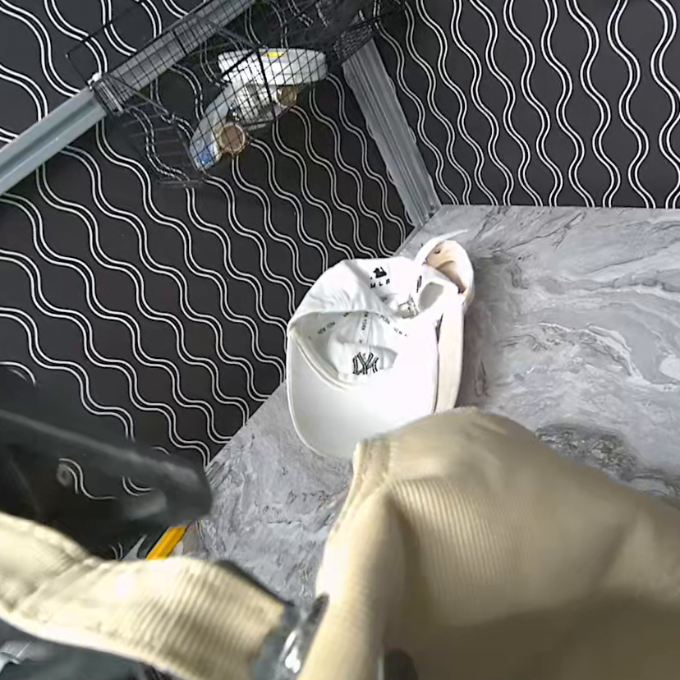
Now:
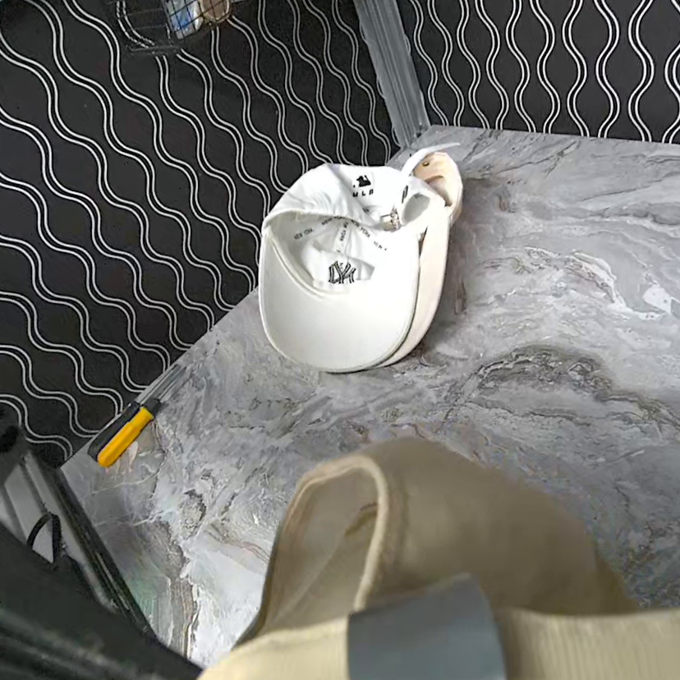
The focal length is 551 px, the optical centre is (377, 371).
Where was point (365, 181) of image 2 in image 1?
[381, 272]
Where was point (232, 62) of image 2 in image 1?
[252, 176]
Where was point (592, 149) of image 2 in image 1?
[597, 220]
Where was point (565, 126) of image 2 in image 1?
[569, 198]
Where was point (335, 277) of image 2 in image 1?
[359, 368]
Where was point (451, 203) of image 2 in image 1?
[464, 288]
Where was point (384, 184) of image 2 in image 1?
[399, 274]
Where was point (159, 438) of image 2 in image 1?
[203, 537]
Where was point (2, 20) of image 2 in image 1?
[48, 173]
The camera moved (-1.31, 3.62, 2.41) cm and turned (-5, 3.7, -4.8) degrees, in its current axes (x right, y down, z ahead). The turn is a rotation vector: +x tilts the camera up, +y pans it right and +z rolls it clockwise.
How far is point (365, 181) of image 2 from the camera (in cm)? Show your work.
Same point in image 1: (381, 272)
Lens distortion: small, but non-square pixels can throw off triangulation
Depth ≈ 69.3 cm
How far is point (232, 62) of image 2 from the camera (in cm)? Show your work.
Same point in image 1: (252, 176)
Lens distortion: small, but non-square pixels can throw off triangulation
Depth ≈ 73.3 cm
